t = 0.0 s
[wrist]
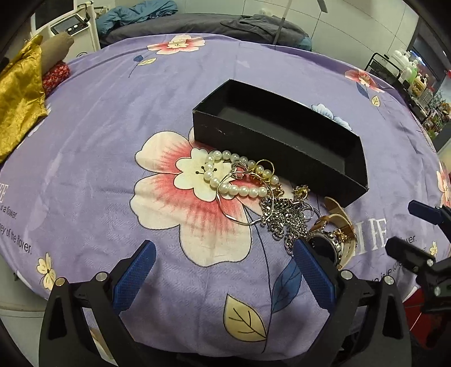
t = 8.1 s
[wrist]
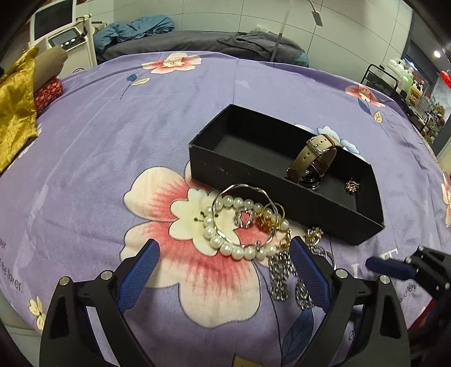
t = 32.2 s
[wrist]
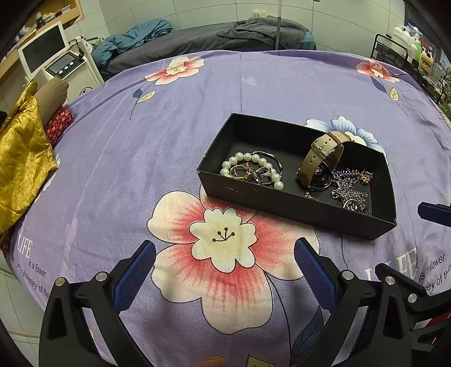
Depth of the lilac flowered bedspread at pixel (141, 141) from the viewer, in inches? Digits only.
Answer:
9.5
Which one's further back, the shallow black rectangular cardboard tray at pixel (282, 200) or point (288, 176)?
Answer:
point (288, 176)
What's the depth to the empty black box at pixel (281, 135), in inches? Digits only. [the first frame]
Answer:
8.3
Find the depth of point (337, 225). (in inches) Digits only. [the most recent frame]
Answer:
5.3
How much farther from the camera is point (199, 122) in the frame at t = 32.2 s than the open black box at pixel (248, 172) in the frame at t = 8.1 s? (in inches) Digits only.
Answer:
4.3
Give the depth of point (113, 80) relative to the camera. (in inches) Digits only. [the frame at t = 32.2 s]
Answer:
16.7
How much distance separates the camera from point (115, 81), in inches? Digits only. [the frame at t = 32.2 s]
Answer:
16.4
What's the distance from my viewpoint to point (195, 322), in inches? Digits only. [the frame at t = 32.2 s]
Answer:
4.6
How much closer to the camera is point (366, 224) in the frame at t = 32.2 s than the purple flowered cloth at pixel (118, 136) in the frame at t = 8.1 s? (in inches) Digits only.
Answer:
3.1
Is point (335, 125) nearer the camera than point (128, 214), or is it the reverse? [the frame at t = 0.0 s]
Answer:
point (128, 214)
